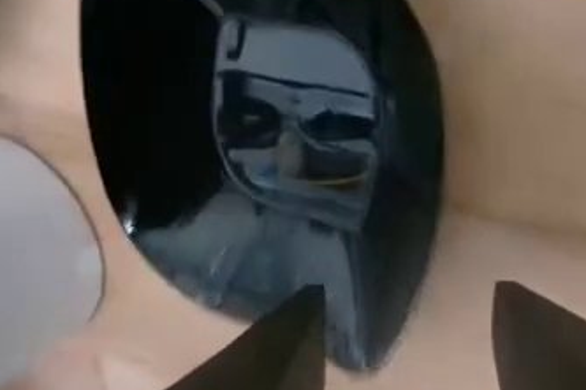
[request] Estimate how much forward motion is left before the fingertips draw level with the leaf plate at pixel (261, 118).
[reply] 0.9 in
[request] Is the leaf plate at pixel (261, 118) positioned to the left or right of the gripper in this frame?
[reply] left
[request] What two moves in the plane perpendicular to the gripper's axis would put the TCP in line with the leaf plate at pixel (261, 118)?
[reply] left by 1.2 in; up by 1.3 in
